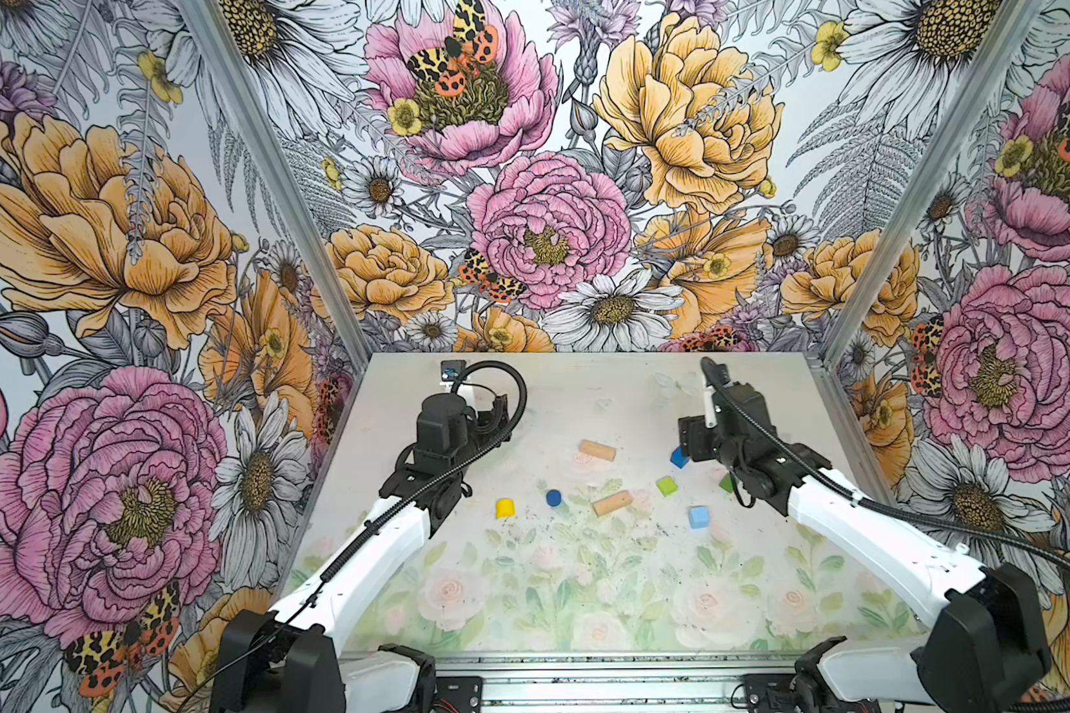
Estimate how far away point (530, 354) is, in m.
1.24
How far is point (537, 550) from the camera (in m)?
0.92
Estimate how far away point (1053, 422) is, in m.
0.70
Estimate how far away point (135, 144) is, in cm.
61.6
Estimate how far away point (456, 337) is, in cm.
122.0
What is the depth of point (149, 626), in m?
0.64
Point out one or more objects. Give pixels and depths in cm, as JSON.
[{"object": "yellow wooden block", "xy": [505, 507], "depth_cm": 96.0}]
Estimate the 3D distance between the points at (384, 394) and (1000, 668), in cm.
111.5
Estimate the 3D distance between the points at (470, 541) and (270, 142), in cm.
78.5
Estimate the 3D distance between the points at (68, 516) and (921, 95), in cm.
134.3
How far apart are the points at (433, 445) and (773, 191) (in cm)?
80.3
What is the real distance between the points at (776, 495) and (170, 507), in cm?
80.4
